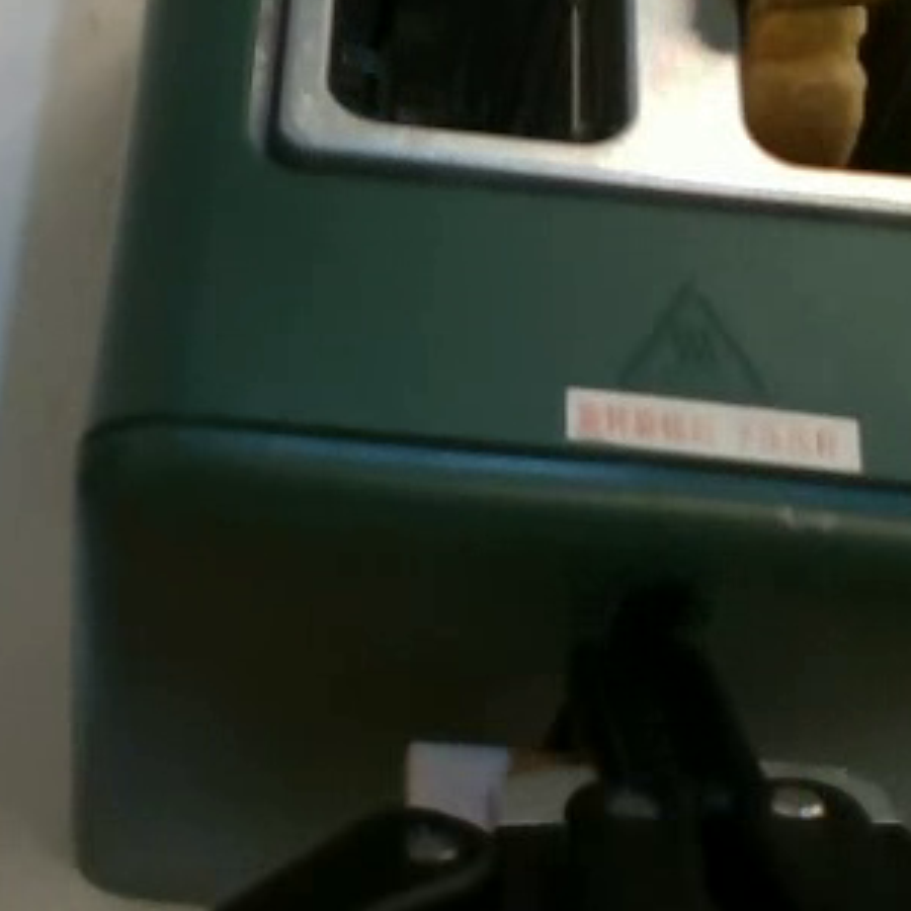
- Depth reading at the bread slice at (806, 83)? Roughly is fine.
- 21 centimetres.
